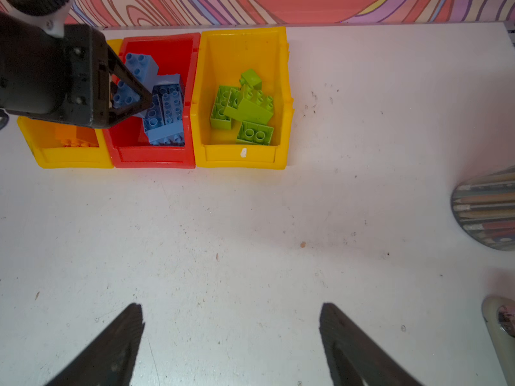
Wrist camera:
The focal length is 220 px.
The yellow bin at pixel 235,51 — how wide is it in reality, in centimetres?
about 13 centimetres
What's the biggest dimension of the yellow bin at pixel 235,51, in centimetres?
about 19 centimetres
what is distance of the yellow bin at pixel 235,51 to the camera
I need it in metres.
about 0.33 metres
